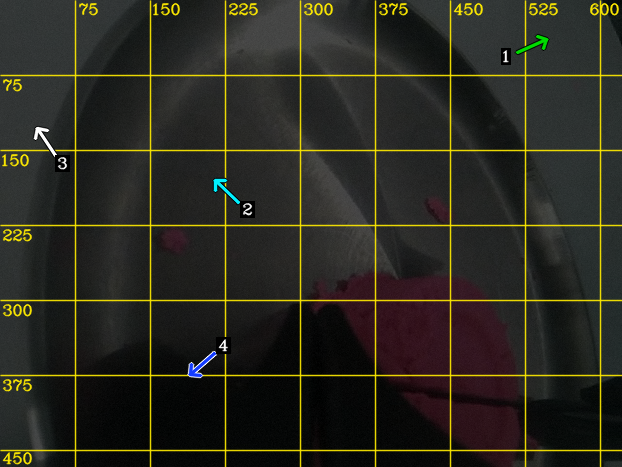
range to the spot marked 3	0.12m
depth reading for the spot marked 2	0.14m
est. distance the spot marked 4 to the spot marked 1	0.41m
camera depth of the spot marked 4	0.12m
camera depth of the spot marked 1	0.41m
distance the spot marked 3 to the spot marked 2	0.05m
